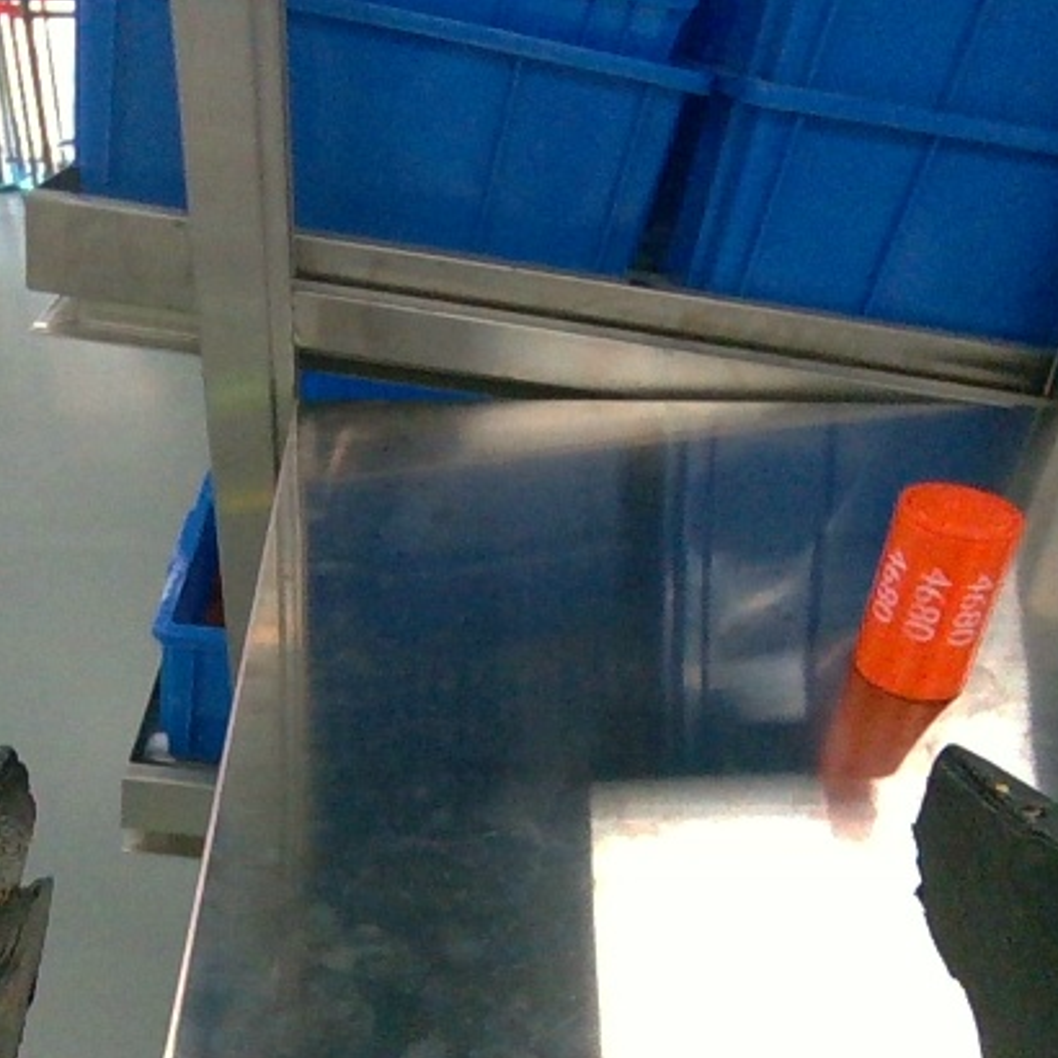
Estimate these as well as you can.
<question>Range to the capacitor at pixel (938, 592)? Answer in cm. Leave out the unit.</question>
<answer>42.3</answer>
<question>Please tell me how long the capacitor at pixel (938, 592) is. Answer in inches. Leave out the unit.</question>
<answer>3.8</answer>
